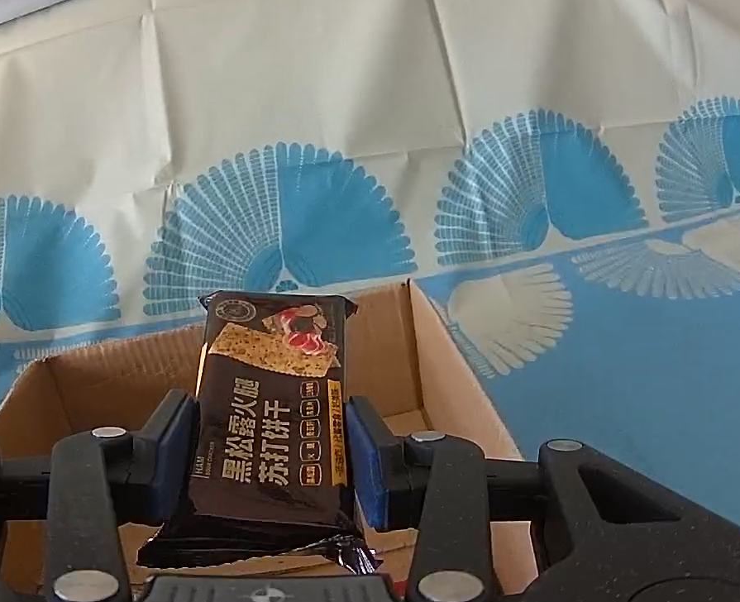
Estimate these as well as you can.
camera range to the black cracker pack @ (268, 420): 5.1 in
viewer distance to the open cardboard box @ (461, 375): 12.2 in
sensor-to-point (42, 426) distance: 14.9 in
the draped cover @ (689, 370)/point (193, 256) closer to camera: the draped cover @ (689, 370)
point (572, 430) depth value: 16.9 in
